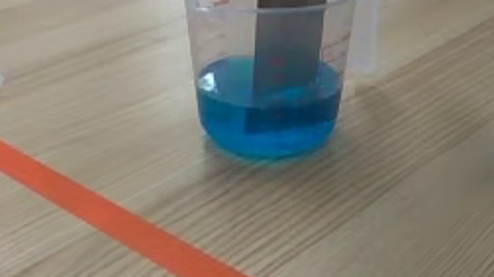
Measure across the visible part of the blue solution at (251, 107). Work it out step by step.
Actual span ≈ 7.2 cm
Opposite edges: (199, 103), (336, 114)
Span in the image = sqrt((336 - 199)^2 + (114 - 103)^2) = 137 px
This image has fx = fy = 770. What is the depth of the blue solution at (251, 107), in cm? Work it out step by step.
Depth = focal length * actual span / span in the image = 770 * 7.2 / 137 = 40.5 cm
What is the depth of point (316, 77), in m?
0.386
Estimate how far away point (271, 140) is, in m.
0.398
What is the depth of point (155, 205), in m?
0.375
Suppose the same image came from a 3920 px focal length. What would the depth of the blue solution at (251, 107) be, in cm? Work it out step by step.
Depth = focal length * actual span / span in the image = 3920 * 7.2 / 137 = 206.0 cm
